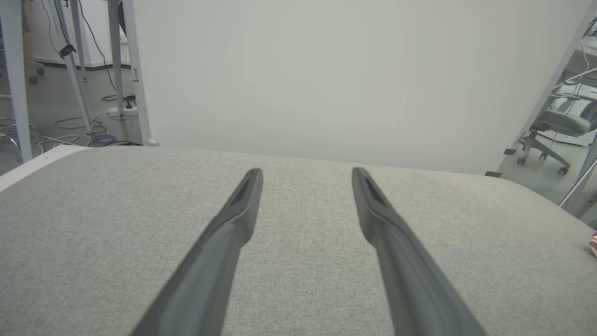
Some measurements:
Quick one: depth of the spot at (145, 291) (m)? About 0.206 metres from the camera.
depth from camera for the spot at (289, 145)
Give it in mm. That's 742 millimetres.
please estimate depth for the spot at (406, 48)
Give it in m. It's 0.603 metres away.
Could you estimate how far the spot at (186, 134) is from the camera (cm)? Roughly 72.0 centimetres.
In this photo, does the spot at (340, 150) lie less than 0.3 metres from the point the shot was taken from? no
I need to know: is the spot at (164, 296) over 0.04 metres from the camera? yes
